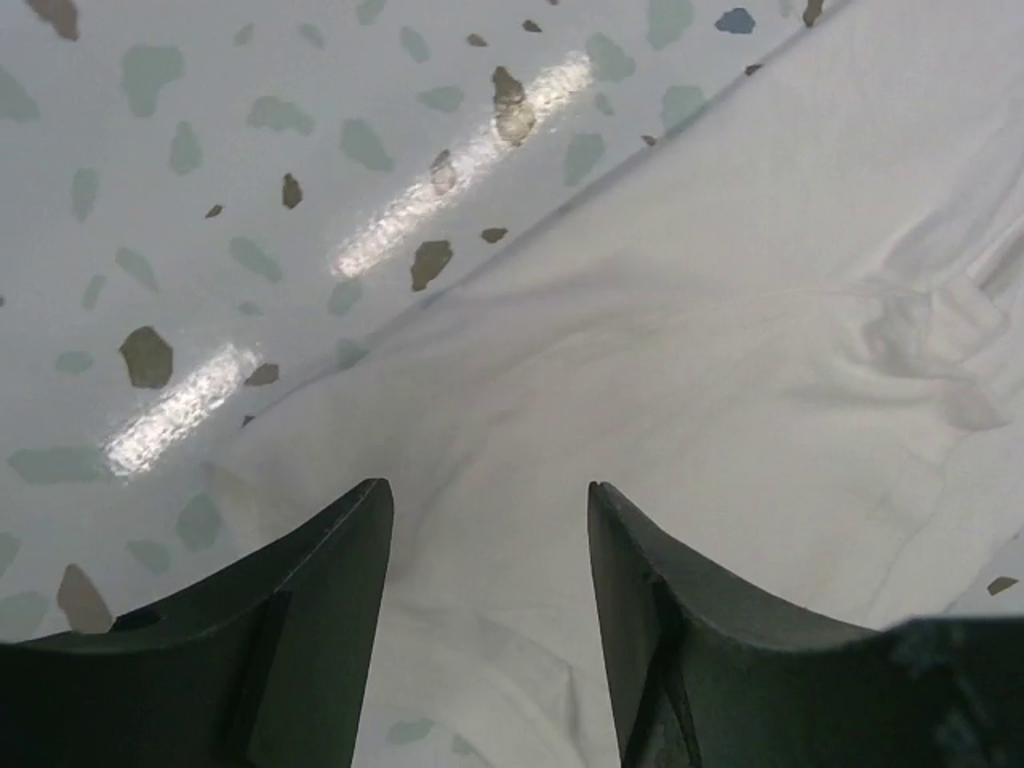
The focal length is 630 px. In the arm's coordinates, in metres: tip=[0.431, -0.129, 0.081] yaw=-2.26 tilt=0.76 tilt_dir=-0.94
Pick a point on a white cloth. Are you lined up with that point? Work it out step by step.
White cloth: at (756, 336)
Spot straight below the gripper: (449, 437)
Error right in the image ≈ 0.119 m
Error up in the image ≈ 0.035 m
Image right, in the arm's axes = (cos(yaw), sin(yaw)) = (cos(-2.26), sin(-2.26)) = (-0.636, -0.772)
Image up, in the arm's axes = (-sin(yaw), cos(yaw)) = (0.772, -0.636)
Move = error right × image right + error up × image up = 0.119 × (-0.636, -0.772) + 0.035 × (0.772, -0.636) = (-0.049, -0.114) m
Target = tip + move = (0.431, -0.129) + (-0.049, -0.114) = (0.382, -0.243) m
Distance to move = √((-0.049)² + (-0.114)²) = 0.124 m
Lined up (within 0.02 m)? 0.124 ≥ 0.02, so no
